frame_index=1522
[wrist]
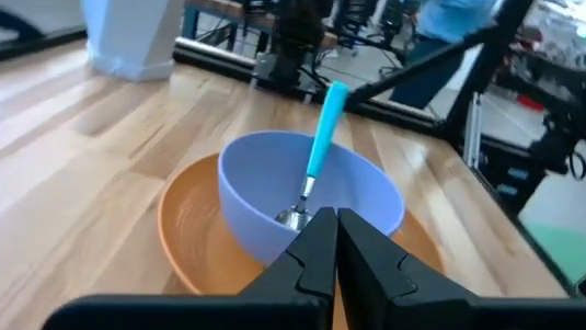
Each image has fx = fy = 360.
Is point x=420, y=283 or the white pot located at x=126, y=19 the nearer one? Point x=420, y=283.
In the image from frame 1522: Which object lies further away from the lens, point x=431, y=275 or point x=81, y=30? Point x=81, y=30.
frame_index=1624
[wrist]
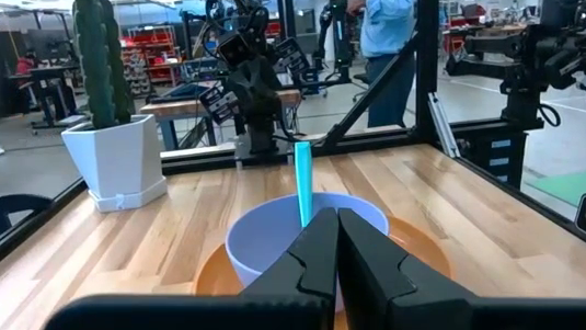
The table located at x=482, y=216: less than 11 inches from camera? No.
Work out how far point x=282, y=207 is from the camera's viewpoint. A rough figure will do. 16 inches.
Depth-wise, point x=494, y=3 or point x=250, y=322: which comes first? Point x=250, y=322.
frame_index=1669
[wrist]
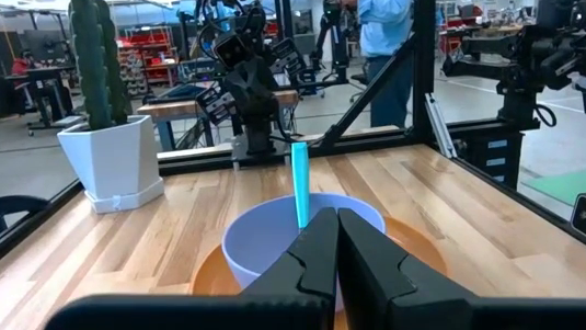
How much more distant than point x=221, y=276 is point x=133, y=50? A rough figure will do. 160 inches.
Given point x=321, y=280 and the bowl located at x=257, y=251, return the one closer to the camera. Point x=321, y=280.
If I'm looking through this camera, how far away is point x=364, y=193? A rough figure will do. 23 inches.
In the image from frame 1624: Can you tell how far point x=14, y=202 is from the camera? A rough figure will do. 24 inches.
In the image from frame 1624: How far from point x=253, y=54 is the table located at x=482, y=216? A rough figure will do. 19 inches.
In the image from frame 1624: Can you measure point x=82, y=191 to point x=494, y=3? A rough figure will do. 192 inches.
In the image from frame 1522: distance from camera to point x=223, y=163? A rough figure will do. 11 inches.
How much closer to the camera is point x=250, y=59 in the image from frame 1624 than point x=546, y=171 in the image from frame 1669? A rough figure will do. 76 inches.
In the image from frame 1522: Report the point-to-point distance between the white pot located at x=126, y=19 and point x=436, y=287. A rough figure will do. 23 inches.
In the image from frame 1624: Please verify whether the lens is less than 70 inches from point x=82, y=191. Yes.
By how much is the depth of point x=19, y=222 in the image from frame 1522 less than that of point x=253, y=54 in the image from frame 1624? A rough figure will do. 16 inches.
